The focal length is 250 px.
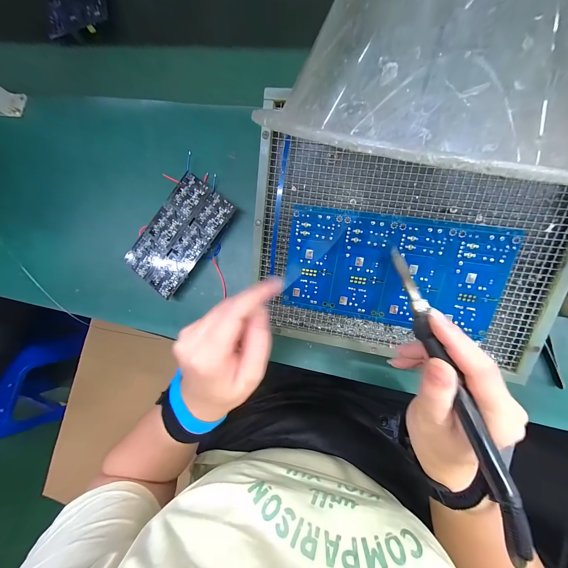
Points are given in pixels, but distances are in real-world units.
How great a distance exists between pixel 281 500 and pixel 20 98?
659 mm

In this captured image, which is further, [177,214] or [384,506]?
[177,214]

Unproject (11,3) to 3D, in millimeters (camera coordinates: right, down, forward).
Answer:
(-392, -403, 355)

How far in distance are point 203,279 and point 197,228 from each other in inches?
2.79

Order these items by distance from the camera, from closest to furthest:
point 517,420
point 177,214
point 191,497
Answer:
point 517,420 → point 191,497 → point 177,214

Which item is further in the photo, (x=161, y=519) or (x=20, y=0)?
(x=20, y=0)

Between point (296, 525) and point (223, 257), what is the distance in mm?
287

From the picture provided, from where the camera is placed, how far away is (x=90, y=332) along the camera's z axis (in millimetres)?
710

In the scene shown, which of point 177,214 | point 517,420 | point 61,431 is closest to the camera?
point 517,420

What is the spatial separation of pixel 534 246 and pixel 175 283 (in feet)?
1.282

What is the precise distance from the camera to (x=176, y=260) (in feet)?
1.088

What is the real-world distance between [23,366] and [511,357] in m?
1.189

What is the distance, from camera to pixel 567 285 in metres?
0.222

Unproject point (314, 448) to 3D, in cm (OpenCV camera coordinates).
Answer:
(4.1, 22.3, 33.4)

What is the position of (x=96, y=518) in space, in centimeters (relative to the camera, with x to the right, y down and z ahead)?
(-17.0, 21.3, 22.3)

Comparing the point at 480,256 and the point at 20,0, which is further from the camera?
the point at 20,0

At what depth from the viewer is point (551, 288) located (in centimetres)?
22.9

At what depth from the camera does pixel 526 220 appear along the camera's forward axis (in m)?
0.221

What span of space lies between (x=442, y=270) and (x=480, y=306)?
4.8 cm

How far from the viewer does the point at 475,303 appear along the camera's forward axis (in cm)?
22.8

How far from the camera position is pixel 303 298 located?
10.31 inches

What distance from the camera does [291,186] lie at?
0.254m

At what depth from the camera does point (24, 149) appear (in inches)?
18.59
